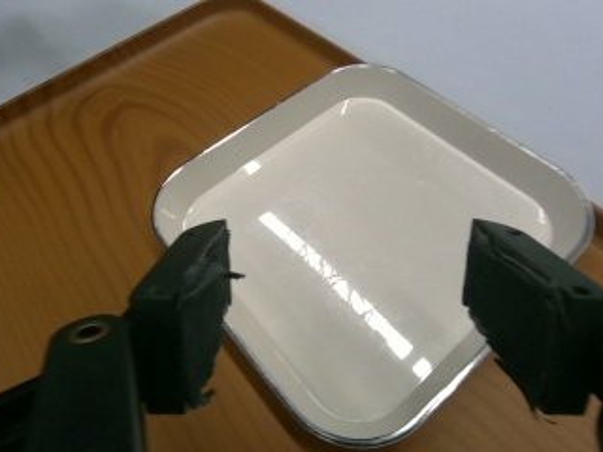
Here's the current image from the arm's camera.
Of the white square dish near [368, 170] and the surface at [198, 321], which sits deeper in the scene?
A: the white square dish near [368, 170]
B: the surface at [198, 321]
A
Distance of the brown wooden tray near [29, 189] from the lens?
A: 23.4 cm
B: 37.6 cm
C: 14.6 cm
A
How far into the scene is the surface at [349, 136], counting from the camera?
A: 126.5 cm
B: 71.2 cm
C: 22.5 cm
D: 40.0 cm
C
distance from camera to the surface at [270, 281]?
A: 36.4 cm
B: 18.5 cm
B
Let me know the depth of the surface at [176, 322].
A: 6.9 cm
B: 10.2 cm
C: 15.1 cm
A
